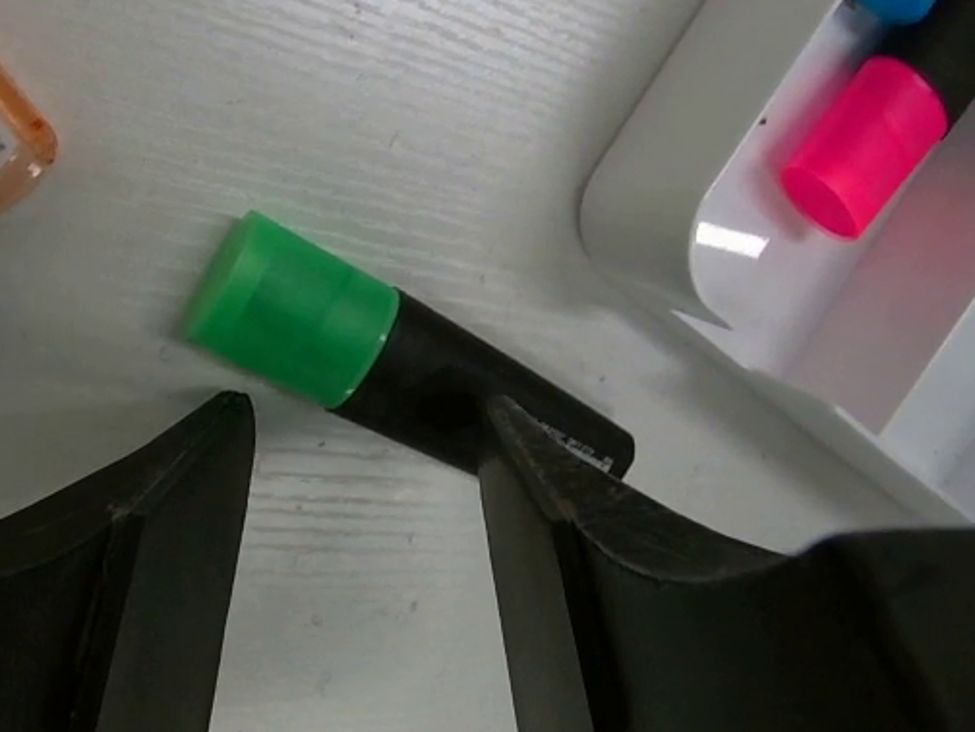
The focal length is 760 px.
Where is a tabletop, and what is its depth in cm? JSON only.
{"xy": [407, 24], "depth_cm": 14.3}
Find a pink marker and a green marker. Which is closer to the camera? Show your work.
Pink marker: at (863, 146), depth: about 16.4 cm
Green marker: at (295, 314), depth: about 13.4 cm
Comparison: 13.4 < 16.4
Closer to the camera: green marker
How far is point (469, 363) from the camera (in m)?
0.15
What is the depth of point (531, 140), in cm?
15.7
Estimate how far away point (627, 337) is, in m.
0.18
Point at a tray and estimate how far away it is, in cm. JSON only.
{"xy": [631, 208], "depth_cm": 14.8}
